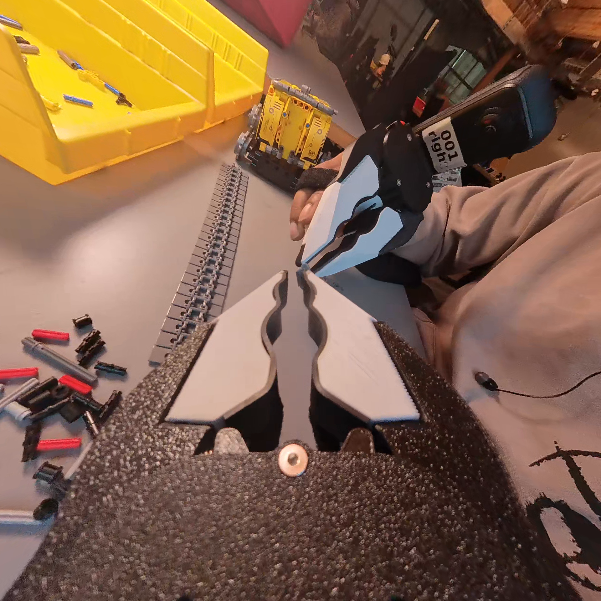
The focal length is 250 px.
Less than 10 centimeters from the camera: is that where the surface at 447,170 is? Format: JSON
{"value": false}
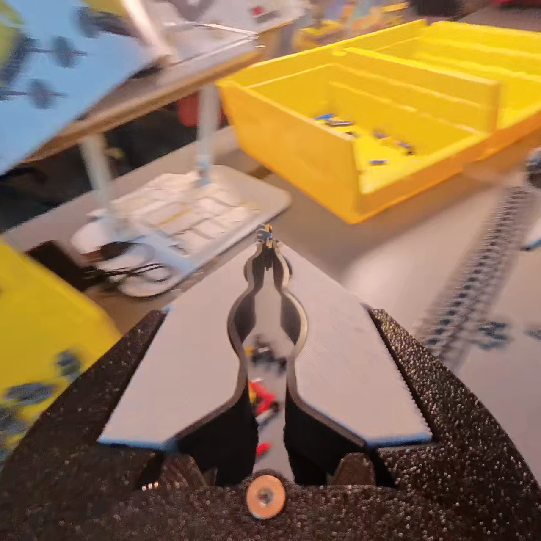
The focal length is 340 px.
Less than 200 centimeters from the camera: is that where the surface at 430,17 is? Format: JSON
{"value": true}
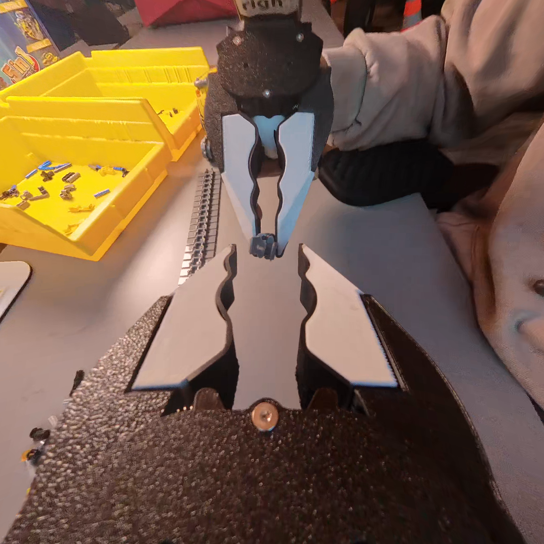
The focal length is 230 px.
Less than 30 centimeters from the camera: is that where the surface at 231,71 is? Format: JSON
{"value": true}
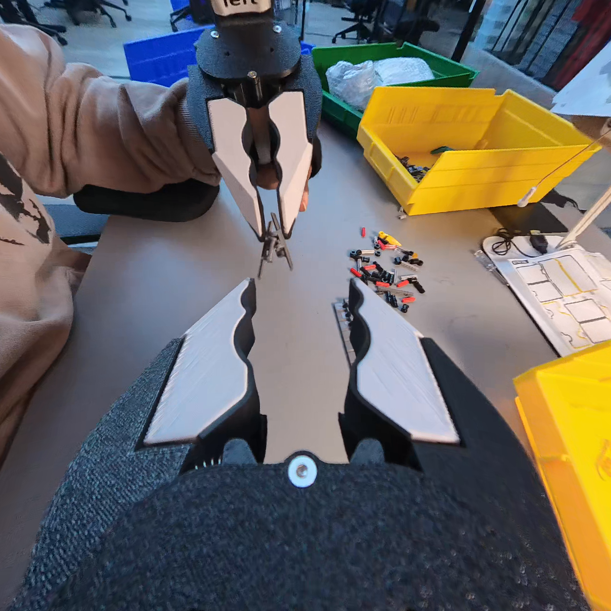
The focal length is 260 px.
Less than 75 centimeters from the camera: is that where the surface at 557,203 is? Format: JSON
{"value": true}
